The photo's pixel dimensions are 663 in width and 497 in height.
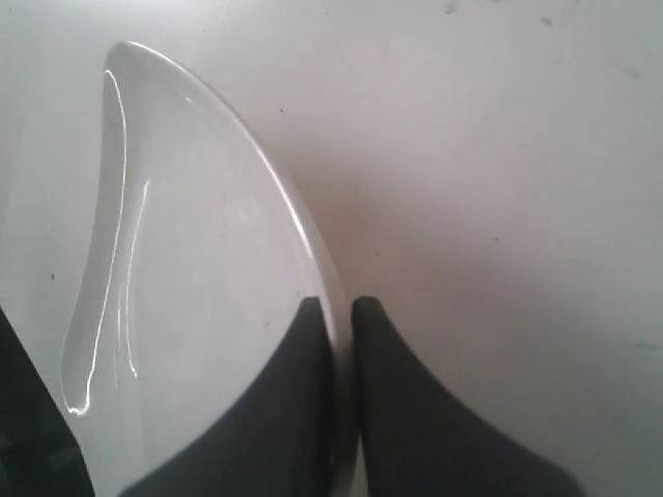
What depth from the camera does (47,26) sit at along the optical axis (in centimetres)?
36.7

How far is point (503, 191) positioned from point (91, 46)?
28.3 cm

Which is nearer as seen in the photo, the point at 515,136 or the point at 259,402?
the point at 259,402

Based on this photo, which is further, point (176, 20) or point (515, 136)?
point (176, 20)

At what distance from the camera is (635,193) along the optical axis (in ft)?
0.485

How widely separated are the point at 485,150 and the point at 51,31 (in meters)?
0.332

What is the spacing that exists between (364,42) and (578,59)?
0.273 feet

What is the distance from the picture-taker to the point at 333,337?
10.9 cm

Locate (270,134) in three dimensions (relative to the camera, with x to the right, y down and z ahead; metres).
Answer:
(-0.027, -0.043, 0.235)

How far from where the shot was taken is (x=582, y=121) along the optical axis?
6.20 inches

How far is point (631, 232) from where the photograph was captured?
5.83 inches

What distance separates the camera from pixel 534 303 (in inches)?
6.38

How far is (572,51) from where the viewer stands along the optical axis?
163 millimetres

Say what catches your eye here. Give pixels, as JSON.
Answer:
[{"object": "plate", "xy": [196, 270]}]

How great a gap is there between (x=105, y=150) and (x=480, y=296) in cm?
24.2

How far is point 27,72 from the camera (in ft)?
1.248

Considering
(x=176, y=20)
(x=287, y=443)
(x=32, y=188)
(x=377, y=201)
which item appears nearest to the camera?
(x=287, y=443)

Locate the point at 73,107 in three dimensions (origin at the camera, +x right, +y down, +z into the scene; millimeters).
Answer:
(-169, -79, 338)
